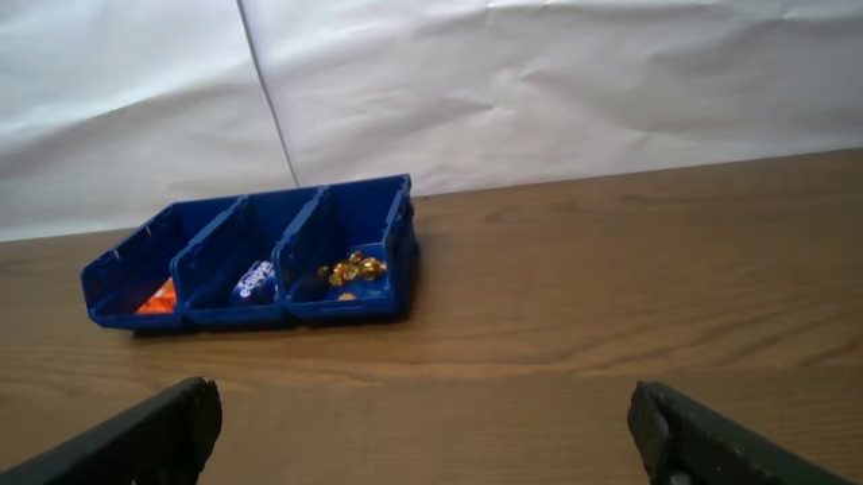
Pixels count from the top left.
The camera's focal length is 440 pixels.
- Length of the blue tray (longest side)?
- Roughly 31.7 centimetres.
